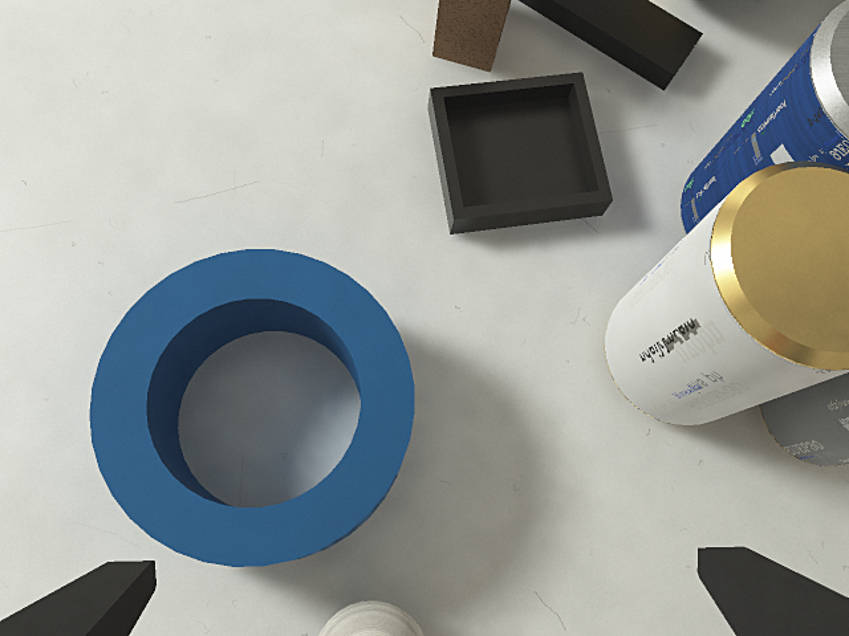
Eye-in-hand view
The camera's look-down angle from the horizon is 74°.
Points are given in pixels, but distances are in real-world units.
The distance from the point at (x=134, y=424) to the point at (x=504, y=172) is 192mm.
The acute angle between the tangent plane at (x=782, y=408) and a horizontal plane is 90°.
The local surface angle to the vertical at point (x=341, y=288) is 90°.
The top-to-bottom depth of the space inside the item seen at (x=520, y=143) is 12mm.
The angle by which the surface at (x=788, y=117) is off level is 90°.
